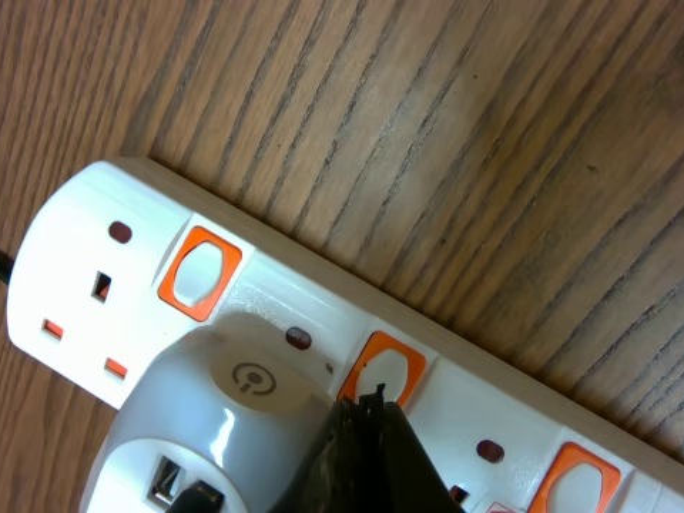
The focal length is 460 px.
If you measured from the camera, would point x=10, y=381 or point x=128, y=268 be closer? Point x=128, y=268
How far into the scene is point x=175, y=228, counting from the camera (centimetres)? Spell it out. Twelve centimetres
Give me the depth of point x=593, y=79. Report lengths in centimetres. Spell it out. Eleven centimetres
How far away from the viewer does point x=134, y=214 sit (centimetres)? Spell it out. Thirteen centimetres
For this image, determine the depth of point x=352, y=248. Report lengths in centimetres. Spell it out. Thirteen centimetres
Work out how far point x=270, y=325 is from the camera's viewpoint. Report lengths in centimetres. Spell it out. Twelve centimetres
